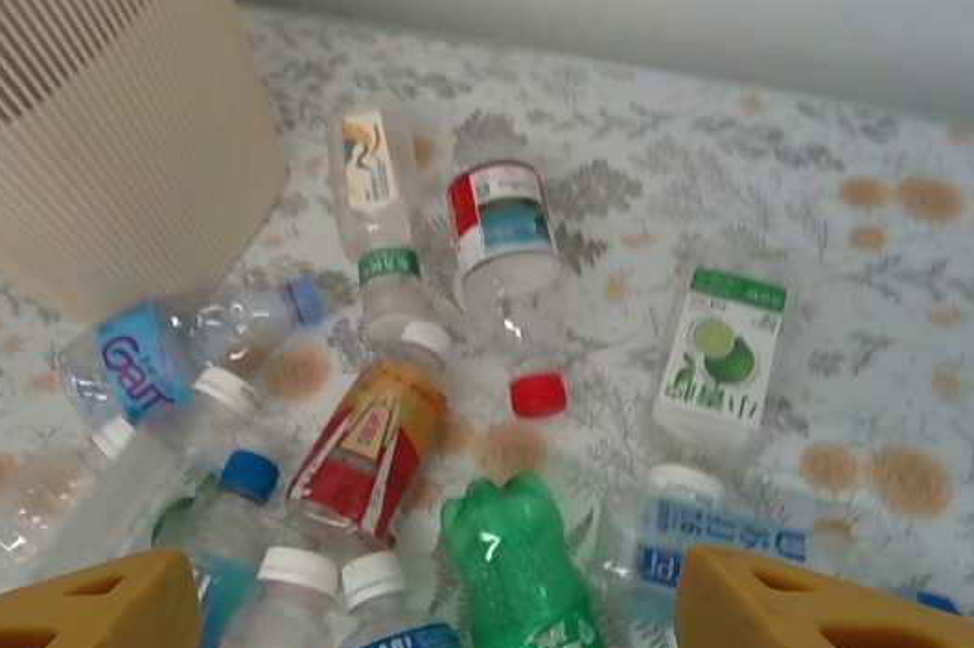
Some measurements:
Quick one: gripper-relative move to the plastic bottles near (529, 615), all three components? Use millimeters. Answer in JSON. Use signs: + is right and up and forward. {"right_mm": 43, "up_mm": -194, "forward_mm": 167}
